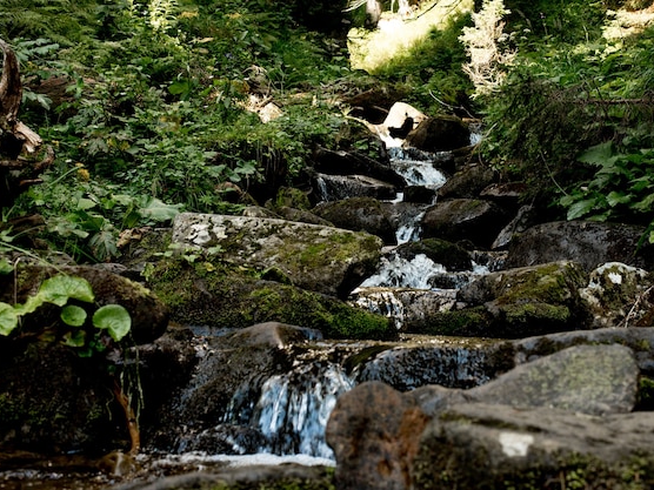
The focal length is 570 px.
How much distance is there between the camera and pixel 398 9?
20.7 metres

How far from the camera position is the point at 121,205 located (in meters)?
6.52

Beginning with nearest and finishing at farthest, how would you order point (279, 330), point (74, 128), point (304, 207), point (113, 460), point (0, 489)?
point (0, 489), point (113, 460), point (279, 330), point (74, 128), point (304, 207)

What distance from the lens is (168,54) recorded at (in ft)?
36.4

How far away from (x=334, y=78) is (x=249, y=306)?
46.2 ft

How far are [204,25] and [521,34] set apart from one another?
10.5m

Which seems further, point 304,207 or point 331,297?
point 304,207

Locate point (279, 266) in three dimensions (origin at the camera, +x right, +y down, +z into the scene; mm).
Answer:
(-480, 214, 5754)

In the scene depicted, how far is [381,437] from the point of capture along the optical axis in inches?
79.6

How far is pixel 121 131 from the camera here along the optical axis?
7.90 m

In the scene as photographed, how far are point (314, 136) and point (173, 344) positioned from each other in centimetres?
895

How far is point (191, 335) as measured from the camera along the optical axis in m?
4.26

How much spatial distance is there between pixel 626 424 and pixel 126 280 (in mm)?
2794

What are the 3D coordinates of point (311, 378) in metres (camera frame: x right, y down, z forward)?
(-0.10, 0.85, 3.63)

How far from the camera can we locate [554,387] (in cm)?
220

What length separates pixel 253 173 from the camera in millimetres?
8869

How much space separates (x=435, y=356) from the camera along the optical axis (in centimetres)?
382

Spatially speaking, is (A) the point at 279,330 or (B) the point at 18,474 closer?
(B) the point at 18,474

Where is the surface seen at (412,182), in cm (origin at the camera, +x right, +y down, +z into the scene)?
(197, -144, 1317)

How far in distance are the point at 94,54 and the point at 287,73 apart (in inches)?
282

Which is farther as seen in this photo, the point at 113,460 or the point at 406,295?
the point at 406,295

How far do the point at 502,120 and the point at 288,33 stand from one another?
14015 mm

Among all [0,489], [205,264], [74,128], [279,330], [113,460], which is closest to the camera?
[0,489]
